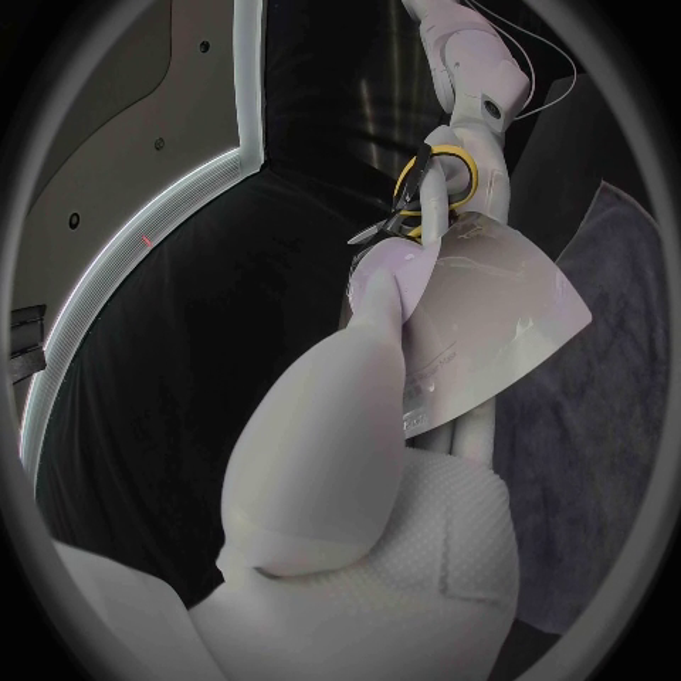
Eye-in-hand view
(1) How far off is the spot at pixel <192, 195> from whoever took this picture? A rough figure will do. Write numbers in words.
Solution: One hundred four centimetres
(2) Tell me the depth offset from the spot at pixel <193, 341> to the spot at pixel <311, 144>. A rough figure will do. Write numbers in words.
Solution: Thirty-six centimetres
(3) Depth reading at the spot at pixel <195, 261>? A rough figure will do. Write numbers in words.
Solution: Ninety-two centimetres
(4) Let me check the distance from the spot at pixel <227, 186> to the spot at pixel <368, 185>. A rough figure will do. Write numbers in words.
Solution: One hundred eighteen centimetres
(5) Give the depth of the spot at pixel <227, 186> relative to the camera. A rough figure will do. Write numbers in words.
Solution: One hundred twenty-six centimetres
